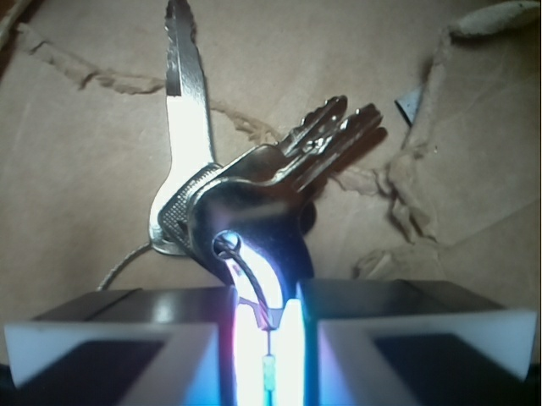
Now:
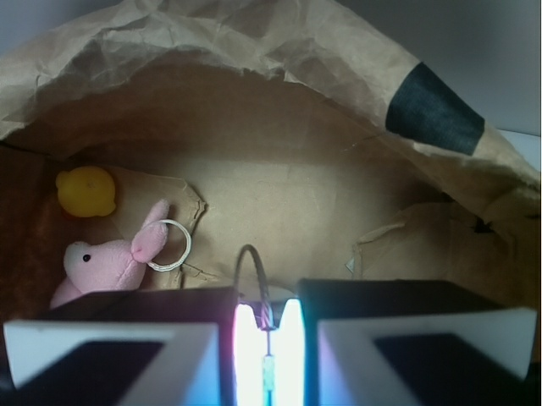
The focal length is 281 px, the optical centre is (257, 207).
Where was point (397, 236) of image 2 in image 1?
[515, 64]
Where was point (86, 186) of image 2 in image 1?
out of view
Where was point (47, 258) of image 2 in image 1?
out of view
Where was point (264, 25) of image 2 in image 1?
out of view
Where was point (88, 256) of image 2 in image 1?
out of view
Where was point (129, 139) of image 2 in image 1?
out of view
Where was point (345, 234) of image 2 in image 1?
[410, 35]
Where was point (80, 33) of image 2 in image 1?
out of view
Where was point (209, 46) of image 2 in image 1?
out of view
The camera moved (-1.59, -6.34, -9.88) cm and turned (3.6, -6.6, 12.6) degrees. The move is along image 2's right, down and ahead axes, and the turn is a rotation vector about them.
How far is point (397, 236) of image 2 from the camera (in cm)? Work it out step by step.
Same point in image 1: (515, 64)
Lens distortion: too large to triangulate
Estimated depth ≈ 15.6 cm
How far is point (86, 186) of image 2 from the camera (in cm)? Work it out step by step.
Same point in image 1: out of view, so can't triangulate
Estimated depth ≈ 15.6 cm
